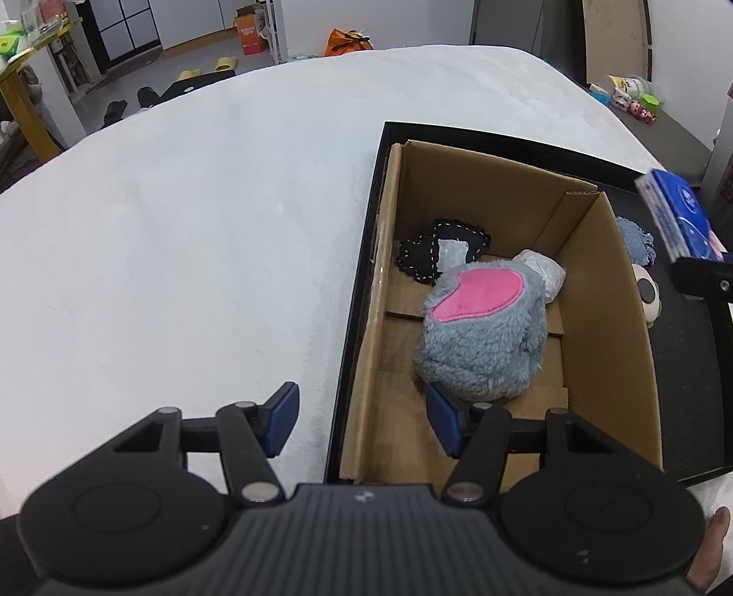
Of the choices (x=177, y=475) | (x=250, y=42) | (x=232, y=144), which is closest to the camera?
(x=177, y=475)

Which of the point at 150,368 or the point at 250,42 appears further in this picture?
the point at 250,42

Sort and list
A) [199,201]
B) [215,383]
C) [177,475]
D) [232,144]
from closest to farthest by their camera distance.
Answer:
[177,475] < [215,383] < [199,201] < [232,144]

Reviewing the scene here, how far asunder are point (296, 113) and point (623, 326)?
43.7cm

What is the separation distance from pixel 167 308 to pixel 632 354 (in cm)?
34.1

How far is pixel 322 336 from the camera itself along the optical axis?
0.254 meters

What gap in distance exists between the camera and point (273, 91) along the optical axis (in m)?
0.459

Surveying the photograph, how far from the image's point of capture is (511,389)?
17.8cm

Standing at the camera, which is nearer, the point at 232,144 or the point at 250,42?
the point at 232,144

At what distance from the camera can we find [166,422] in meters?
0.081

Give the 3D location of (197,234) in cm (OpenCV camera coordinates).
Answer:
(-16.4, -6.2, 31.0)

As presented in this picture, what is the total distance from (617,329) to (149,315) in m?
0.353

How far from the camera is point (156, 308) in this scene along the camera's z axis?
26.9 cm

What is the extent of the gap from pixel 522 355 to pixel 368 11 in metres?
1.555

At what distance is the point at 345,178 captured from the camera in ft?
1.124

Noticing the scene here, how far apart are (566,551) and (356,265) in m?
0.260

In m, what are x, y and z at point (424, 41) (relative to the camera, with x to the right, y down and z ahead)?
(0.276, -1.202, 1.305)

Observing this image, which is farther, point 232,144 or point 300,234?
point 232,144

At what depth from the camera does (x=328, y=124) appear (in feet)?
1.309

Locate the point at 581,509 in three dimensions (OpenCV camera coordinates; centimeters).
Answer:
(4.0, 3.9, 4.7)

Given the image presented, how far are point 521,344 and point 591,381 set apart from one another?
0.063 m

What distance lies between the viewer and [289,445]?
21.5cm

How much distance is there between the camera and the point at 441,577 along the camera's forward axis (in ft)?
0.125
